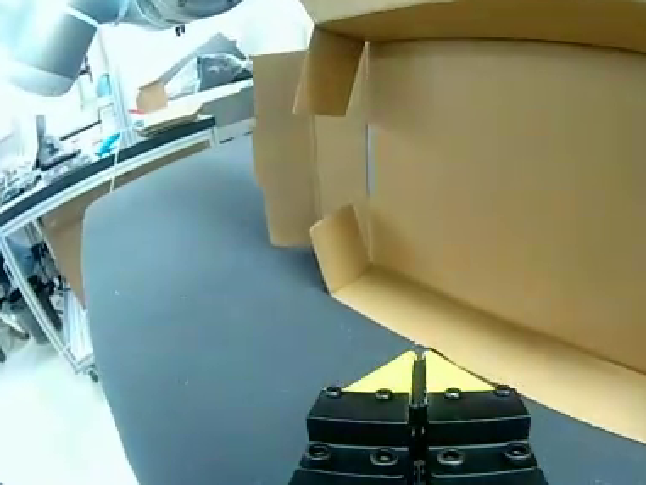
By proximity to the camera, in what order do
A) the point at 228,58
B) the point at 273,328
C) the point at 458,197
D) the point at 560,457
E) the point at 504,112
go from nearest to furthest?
the point at 560,457, the point at 504,112, the point at 458,197, the point at 273,328, the point at 228,58

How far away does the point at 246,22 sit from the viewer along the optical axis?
2808 millimetres

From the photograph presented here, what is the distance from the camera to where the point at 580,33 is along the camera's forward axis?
0.081 metres

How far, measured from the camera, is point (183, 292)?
0.242 metres

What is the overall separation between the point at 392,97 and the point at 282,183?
9.4 cm

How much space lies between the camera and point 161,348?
0.195m

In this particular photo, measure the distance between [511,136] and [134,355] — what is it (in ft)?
0.775

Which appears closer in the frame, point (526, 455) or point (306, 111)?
point (526, 455)

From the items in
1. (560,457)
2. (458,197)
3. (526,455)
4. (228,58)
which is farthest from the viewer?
(228,58)

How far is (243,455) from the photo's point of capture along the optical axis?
130mm

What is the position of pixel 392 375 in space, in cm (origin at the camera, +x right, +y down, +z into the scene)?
(1.8, 3.9, 9.7)

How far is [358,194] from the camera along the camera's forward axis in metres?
0.208

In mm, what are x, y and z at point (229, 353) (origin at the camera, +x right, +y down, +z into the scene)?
(-53, 60, 185)

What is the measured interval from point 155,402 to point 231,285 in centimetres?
10.0

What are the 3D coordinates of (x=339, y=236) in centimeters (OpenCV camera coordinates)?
(1.0, -0.3, 21.1)

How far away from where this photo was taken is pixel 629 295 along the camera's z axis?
10.6 centimetres

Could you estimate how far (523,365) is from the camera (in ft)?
0.448

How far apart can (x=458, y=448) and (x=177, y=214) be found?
0.371 meters

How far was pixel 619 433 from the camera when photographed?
90mm

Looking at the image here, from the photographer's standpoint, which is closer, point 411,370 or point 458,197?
point 411,370

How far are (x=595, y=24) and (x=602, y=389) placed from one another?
5.77 inches

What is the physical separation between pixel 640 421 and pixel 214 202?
398 mm

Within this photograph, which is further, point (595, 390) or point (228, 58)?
point (228, 58)
